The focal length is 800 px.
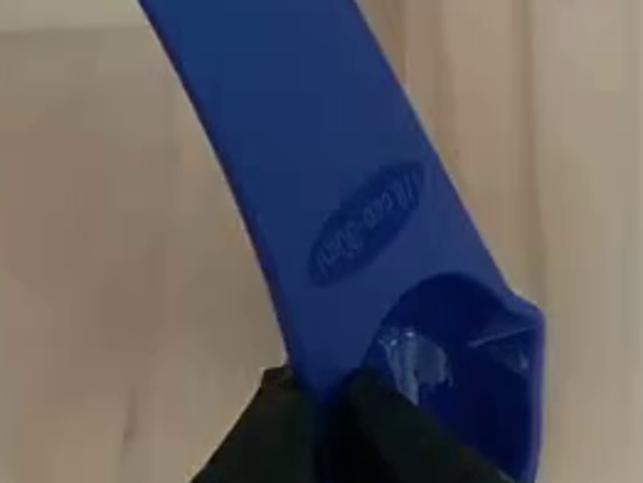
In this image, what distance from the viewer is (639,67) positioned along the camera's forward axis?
0.162 m

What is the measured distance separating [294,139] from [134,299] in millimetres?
70

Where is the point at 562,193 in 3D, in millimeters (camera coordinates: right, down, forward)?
(47, -9, 163)

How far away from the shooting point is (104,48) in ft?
0.511

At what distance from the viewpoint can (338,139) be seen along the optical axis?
0.109 m

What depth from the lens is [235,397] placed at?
0.162 metres

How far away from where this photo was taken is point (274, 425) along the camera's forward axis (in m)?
0.085

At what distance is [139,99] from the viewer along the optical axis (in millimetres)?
157

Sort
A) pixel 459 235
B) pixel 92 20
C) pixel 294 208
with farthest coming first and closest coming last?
1. pixel 92 20
2. pixel 459 235
3. pixel 294 208

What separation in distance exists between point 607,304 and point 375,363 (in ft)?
0.241

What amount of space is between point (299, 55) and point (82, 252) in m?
0.075

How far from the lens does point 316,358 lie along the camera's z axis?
4.03 inches

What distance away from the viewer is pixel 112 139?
0.157 metres

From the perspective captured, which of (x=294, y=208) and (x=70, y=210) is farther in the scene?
(x=70, y=210)

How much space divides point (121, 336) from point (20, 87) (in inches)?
2.12

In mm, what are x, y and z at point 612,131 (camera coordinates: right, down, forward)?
(56, -21, 163)

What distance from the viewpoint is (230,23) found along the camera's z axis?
99 mm

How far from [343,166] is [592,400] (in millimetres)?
88

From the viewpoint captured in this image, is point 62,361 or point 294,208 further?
point 62,361

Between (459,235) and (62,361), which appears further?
(62,361)

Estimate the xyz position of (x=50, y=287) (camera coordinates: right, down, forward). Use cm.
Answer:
(-5.5, 0.9, 15.8)

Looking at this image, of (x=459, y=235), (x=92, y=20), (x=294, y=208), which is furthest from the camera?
(x=92, y=20)
